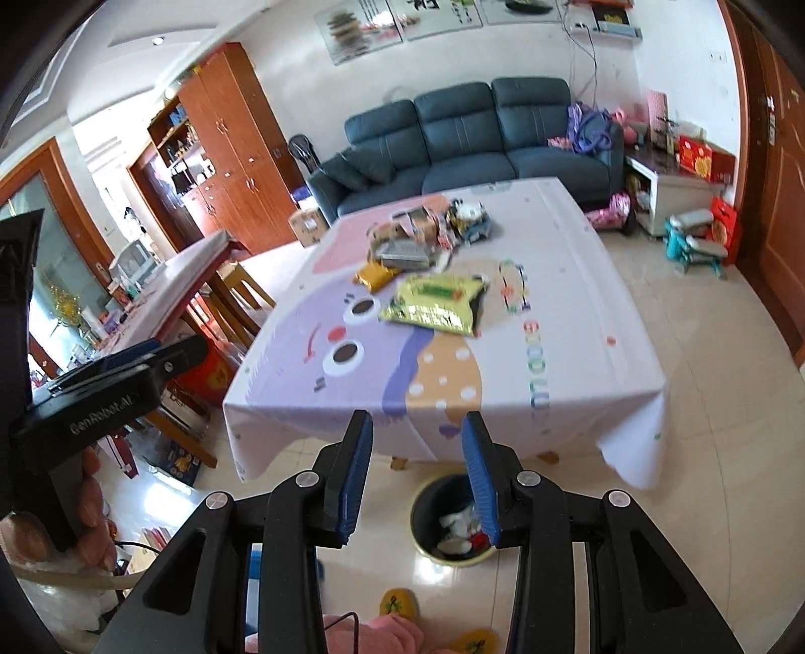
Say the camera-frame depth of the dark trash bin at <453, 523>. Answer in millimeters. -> 853 millimeters.
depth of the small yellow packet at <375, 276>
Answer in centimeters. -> 60.8 centimeters.
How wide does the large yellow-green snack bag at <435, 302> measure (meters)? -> 0.144 meters.
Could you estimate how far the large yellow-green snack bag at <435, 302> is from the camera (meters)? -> 0.502 meters.
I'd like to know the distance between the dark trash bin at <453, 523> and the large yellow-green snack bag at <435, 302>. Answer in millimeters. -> 723 millimeters.
